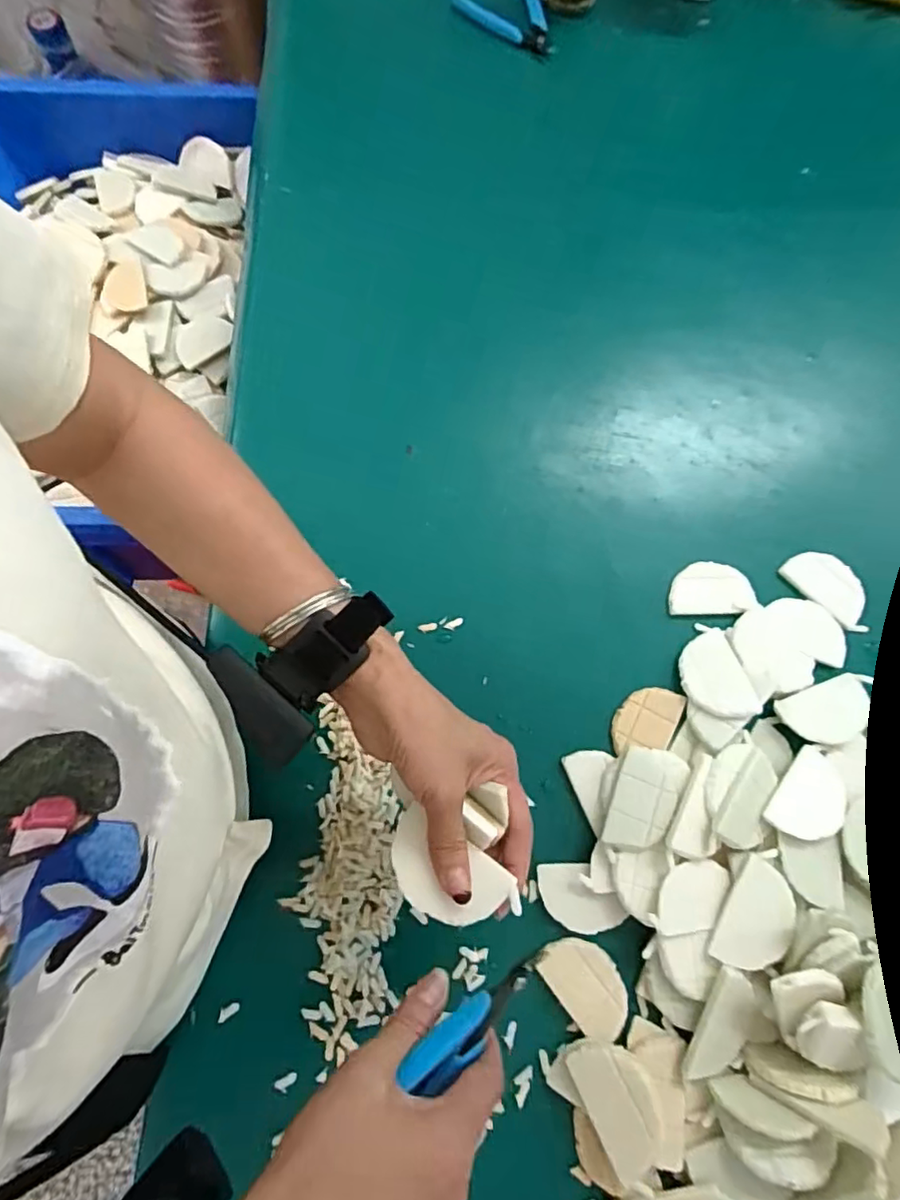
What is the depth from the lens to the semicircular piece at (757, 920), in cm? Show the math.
Edges: (769, 862), (728, 966)
Physical size across the line of sight ~ 7.4 cm
Apparent size = sqrt((769 - 728)**2 + (966 - 862)**2) = 112 px
Focal length ~ 600 px
Distance from the camera = focal length * physical size / apparent size = 600 * 7.4 / 112 = 39.6 cm
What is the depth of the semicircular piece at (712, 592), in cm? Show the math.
Edges: (667, 599), (757, 600)
Physical size across the line of sight ~ 7.3 cm
Apparent size = sqrt((757 - 667)**2 + (600 - 599)**2) = 90 px
Distance from the camera = focal length * physical size / apparent size = 600 * 7.3 / 90 = 48.7 cm
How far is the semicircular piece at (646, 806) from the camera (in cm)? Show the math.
Edges: (659, 750), (631, 852)
Physical size across the line of sight ~ 7.4 cm
Apparent size = sqrt((659 - 631)**2 + (852 - 750)**2) = 106 px
Distance from the camera = focal length * physical size / apparent size = 600 * 7.4 / 106 = 41.9 cm
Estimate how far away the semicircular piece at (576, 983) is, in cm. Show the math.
Edges: (549, 943), (618, 1038)
Physical size across the line of sight ~ 7.7 cm
Apparent size = sqrt((618 - 549)**2 + (1038 - 943)**2) = 117 px
Distance from the camera = focal length * physical size / apparent size = 600 * 7.7 / 117 = 39.5 cm
